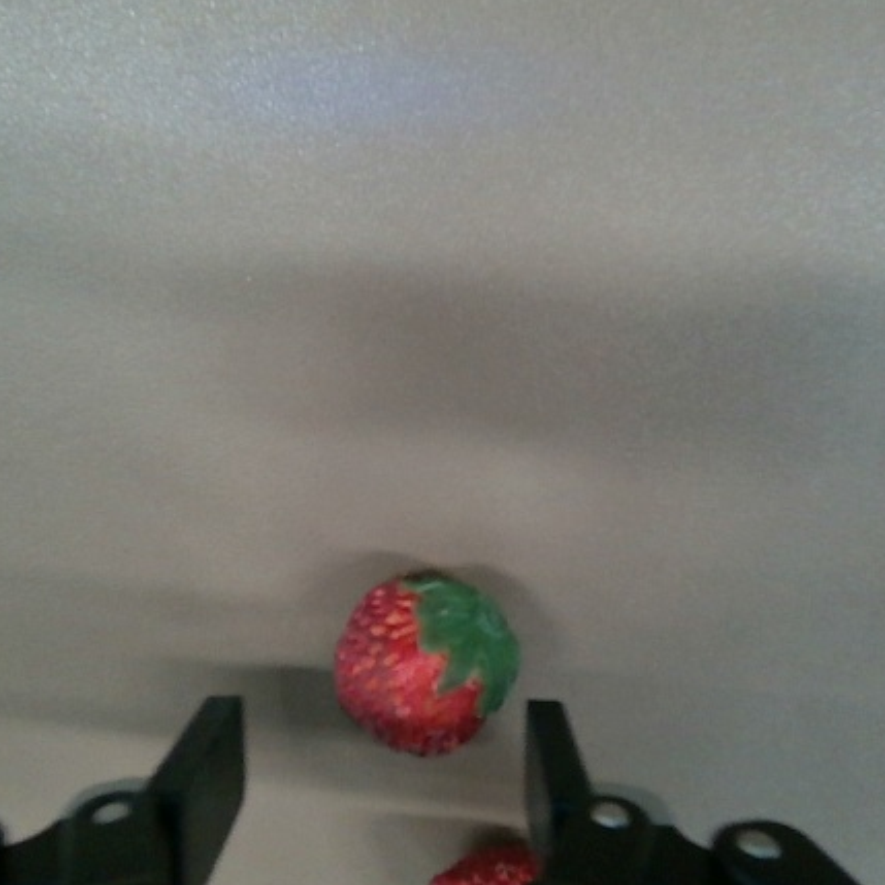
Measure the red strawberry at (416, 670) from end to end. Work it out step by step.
Real span ≈ 3.2 cm
Endpoints: (372, 731), (477, 590)
Span in the image = sqrt((477 - 372)^2 + (731 - 590)^2) = 176 px
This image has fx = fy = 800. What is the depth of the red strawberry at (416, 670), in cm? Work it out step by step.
Depth = focal length * real span / span in the image = 800 * 3.2 / 176 = 14.5 cm
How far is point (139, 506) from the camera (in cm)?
15.5
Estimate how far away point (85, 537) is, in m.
0.16
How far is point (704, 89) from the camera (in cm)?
13.2
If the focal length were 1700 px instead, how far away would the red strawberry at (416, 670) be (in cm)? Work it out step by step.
Depth = focal length * real span / span in the image = 1700 * 3.2 / 176 = 30.9 cm
